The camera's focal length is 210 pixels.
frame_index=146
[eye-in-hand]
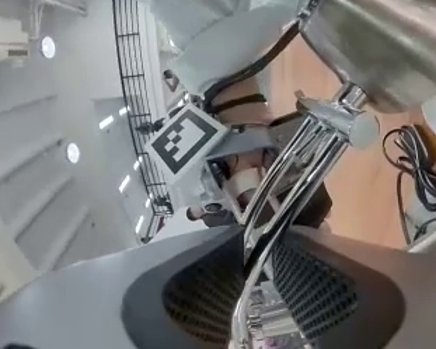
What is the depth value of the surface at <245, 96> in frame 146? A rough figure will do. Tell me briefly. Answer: The camera is 0.2 m from the surface at <245, 96> in frame 146.
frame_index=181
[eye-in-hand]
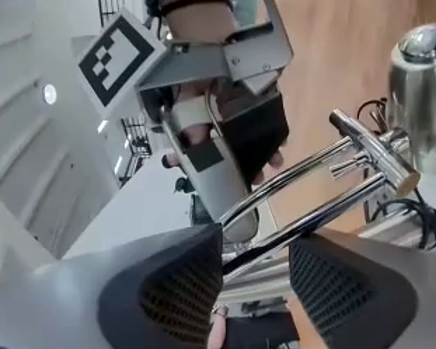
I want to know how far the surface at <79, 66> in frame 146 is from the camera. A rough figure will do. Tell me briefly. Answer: 6.0 m or so.
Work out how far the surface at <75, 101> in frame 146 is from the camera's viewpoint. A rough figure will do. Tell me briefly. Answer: I'd say 6.4 m.
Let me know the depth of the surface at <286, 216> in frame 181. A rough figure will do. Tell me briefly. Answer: Roughly 0.7 m.
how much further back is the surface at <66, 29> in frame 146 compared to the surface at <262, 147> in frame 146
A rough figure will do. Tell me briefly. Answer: That's about 5.0 m.
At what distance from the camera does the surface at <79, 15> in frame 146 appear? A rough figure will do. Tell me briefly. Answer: The surface at <79, 15> in frame 146 sits about 5.1 m away.
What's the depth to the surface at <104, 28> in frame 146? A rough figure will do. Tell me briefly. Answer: Estimated at 5.4 m.
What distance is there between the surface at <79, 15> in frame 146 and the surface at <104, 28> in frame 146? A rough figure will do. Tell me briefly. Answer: Close to 1.0 m.
